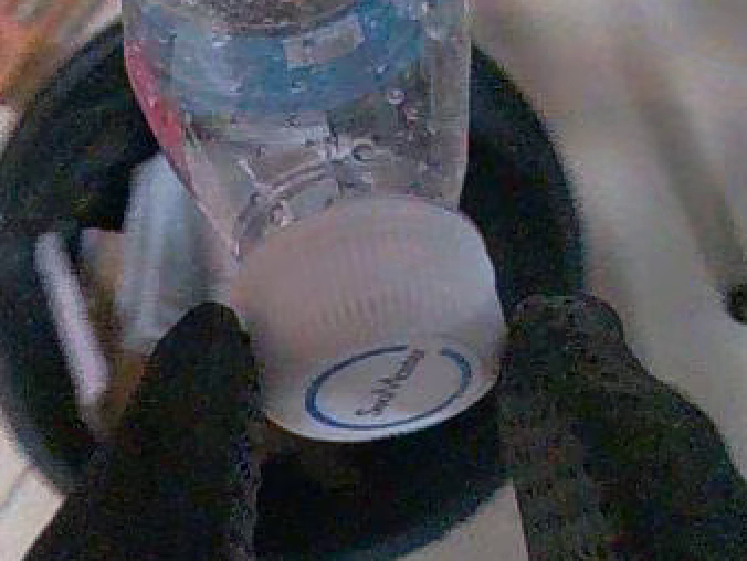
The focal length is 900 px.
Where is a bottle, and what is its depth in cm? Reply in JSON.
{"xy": [297, 49], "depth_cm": 11.8}
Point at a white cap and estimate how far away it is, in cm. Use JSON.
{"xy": [367, 303], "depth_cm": 9.4}
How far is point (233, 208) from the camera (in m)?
0.125
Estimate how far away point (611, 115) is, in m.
0.629
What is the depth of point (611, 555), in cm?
6.8
